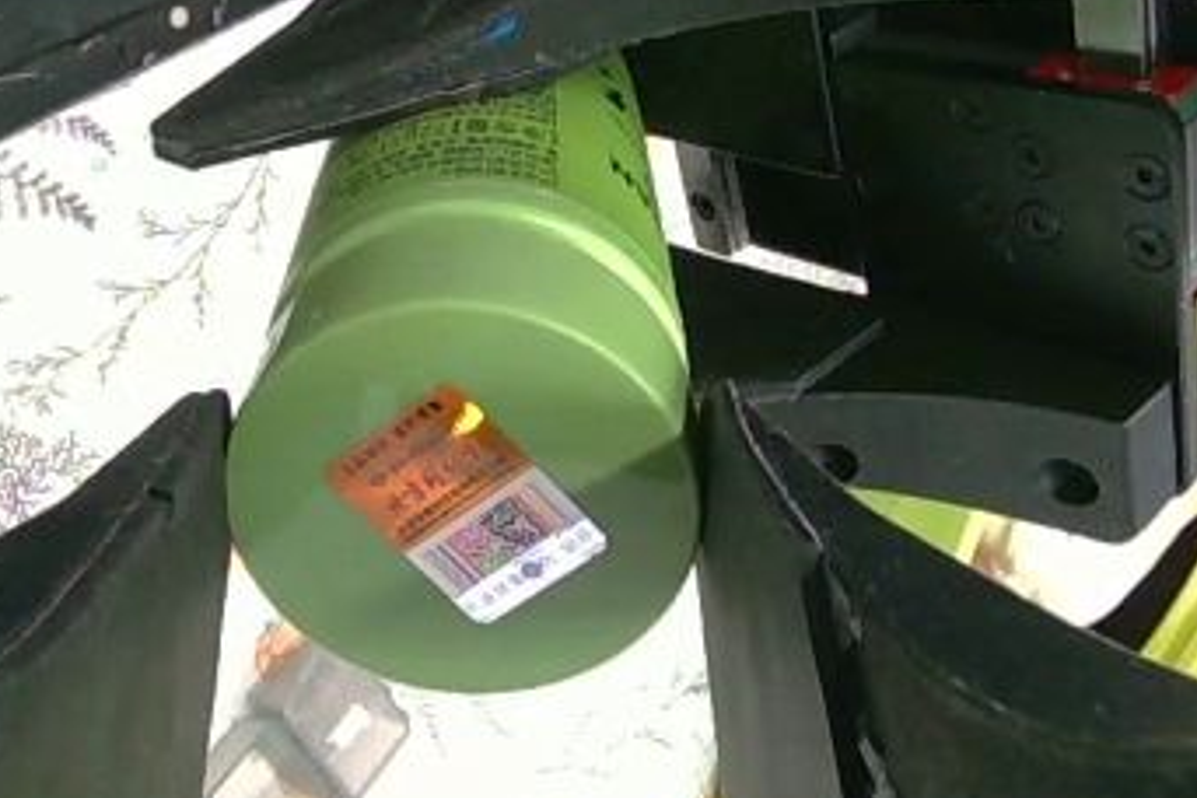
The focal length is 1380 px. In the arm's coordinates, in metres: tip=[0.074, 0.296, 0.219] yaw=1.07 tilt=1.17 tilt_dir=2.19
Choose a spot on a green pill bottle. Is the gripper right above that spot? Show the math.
Green pill bottle: pixel (460, 442)
Spot straight below the gripper: (468, 426)
Error right in the picture ≈ -0.009 m
Error up in the picture ≈ -0.002 m
Picture right, in the arm's axes = (cos(yaw), sin(yaw)) = (cos(1.07), sin(1.07)) = (0.480, 0.877)
Picture up, in the arm's axes = (-sin(yaw), cos(yaw)) = (-0.877, 0.480)
Move = error right × picture right + error up × picture up = -0.009 × (0.480, 0.877) + (-0.002) × (-0.877, 0.480) = (-0.003, -0.009) m
Goal = tip + move = (0.074, 0.296) + (-0.003, -0.009) = (0.071, 0.287) m
Length of the move = √((-0.003)² + (-0.009)²) = 0.009 m
Lined up (within 0.02 m)? 0.009 < 0.02, so yes
